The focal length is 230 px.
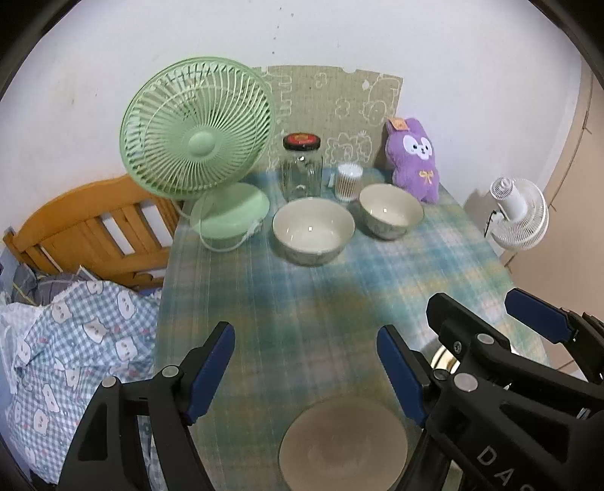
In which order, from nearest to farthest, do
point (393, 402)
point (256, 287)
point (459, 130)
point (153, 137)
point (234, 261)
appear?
point (153, 137) < point (393, 402) < point (256, 287) < point (234, 261) < point (459, 130)

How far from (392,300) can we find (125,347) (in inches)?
26.05

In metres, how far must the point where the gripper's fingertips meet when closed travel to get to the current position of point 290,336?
0.191

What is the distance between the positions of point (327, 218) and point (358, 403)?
28.8 cm

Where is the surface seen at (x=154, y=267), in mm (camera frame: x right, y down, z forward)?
(-517, 16, 677)

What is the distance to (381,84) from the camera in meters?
0.396

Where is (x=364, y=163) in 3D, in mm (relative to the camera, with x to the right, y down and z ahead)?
(162, -270, 572)

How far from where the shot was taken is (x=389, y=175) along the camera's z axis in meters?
0.573

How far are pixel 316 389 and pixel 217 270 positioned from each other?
0.808 feet

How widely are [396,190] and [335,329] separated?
0.295m

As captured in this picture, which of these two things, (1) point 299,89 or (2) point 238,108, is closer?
(2) point 238,108

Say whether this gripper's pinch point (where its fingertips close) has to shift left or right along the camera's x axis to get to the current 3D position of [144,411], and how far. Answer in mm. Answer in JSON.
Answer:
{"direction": "left", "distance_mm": 59}

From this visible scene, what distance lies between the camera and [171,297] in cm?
33.7

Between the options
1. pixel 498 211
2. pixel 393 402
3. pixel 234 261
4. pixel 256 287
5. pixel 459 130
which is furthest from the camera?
pixel 498 211

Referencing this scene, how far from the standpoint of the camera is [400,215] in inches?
16.73

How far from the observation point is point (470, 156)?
22.62 inches

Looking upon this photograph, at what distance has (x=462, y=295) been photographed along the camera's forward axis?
34.7cm

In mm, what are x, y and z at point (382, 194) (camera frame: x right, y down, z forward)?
(153, -135, 426)

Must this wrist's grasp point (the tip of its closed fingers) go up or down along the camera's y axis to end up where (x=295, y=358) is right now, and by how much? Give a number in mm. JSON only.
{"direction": "down", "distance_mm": 91}

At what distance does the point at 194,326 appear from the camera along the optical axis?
310 mm

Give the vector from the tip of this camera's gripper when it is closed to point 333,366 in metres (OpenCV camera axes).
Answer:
(0.038, 0.100, 0.152)

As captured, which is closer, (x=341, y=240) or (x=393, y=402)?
(x=393, y=402)

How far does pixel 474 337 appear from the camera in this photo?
0.206ft

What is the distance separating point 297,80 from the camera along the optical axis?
1.234 ft

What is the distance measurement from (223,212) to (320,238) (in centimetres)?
20.2

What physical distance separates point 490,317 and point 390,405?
256 mm

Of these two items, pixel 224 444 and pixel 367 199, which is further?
pixel 367 199
